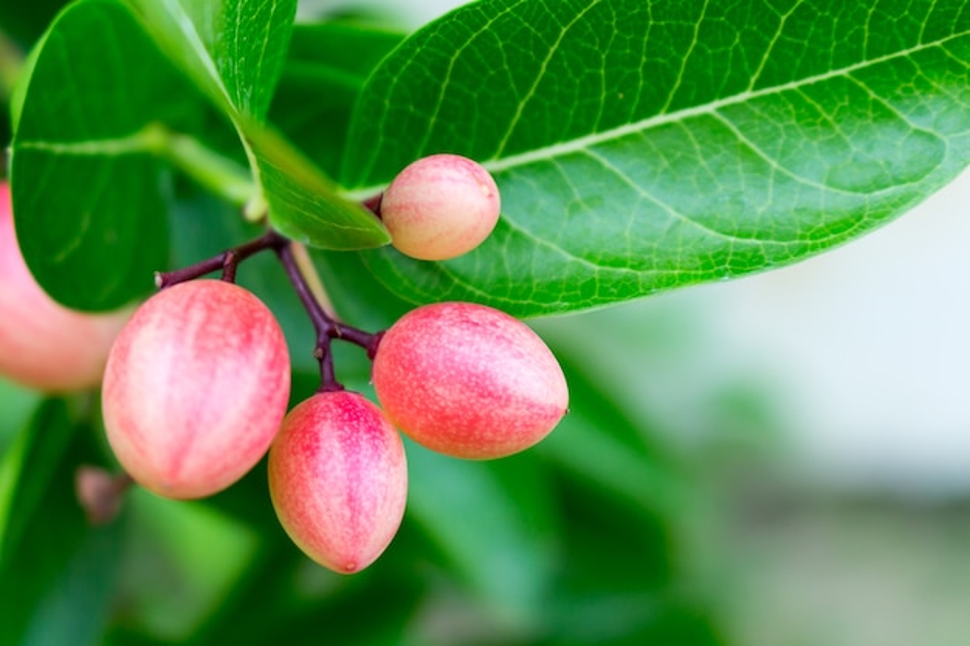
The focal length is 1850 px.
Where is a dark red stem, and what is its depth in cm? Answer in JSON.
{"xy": [324, 324], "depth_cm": 18.1}
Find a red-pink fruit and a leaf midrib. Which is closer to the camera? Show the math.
Red-pink fruit: pixel (196, 388), depth ≈ 15.9 cm
Leaf midrib: pixel (673, 115), depth ≈ 18.9 cm
Comparison: 15.9 < 18.9
Closer to the camera: red-pink fruit
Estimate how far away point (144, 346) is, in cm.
16.0
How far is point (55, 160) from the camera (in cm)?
19.8
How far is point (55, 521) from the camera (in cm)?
24.3
